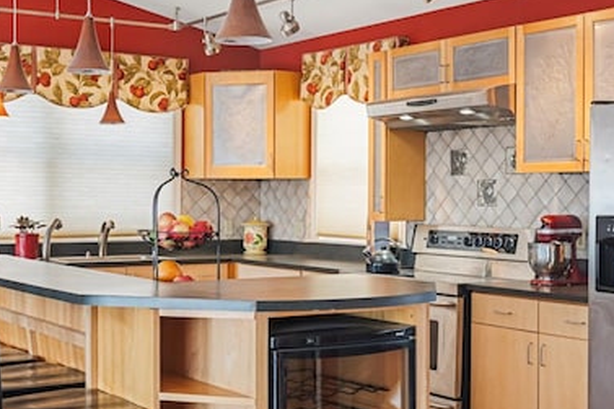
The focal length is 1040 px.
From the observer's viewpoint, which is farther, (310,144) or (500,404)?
(310,144)

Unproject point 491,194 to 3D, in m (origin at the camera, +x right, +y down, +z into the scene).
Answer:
(1.06, -0.06, 6.05)

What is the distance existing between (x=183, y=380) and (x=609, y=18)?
2873 mm

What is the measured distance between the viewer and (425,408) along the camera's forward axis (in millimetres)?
3369

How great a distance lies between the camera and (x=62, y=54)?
7.20 m

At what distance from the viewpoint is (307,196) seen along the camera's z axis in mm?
7521

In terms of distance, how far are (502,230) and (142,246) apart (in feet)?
9.36

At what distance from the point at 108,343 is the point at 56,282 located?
0.94 ft

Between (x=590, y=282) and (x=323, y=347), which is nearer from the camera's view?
(x=323, y=347)

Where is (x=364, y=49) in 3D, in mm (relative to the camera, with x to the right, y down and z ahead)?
(369, -1004, 6764)

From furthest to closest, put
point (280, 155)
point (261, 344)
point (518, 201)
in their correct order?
point (280, 155), point (518, 201), point (261, 344)

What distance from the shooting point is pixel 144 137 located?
7.67 metres

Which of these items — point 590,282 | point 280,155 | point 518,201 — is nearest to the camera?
point 590,282

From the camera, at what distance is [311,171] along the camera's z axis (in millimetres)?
7406

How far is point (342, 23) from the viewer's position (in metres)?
7.03

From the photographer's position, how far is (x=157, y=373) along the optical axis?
10.3 feet

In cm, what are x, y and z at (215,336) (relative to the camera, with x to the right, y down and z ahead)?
(-29, 41, 325)

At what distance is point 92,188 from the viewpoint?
294 inches

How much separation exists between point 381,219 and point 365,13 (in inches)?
53.9

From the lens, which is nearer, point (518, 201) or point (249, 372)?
point (249, 372)

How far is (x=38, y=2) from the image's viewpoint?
7.14 m

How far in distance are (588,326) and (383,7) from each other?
2.79 meters

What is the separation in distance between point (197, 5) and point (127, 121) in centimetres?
100
